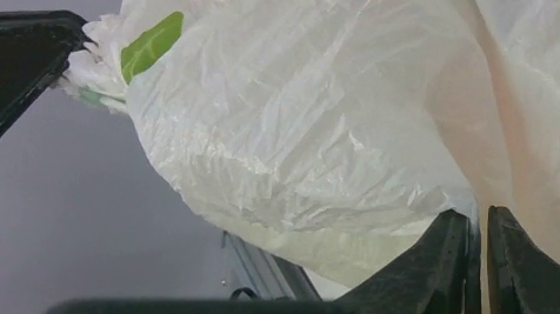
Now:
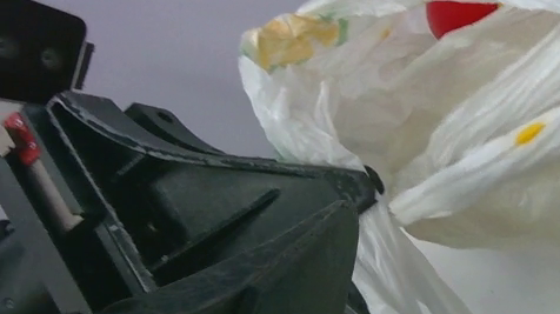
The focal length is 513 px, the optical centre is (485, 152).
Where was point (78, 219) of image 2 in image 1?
moved
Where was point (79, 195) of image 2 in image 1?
moved
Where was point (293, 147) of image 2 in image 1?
moved
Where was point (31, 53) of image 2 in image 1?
moved
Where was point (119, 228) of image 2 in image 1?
moved
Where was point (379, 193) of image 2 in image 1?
moved
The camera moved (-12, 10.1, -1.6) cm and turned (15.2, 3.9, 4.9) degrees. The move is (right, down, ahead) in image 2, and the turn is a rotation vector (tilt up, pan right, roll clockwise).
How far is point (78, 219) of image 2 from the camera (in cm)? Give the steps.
In image 1: it moved, so can't triangulate
Depth by eye ~ 17.1 cm
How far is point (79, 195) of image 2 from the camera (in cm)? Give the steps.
In image 1: it moved, so can't triangulate
Depth by eye ~ 17.3 cm
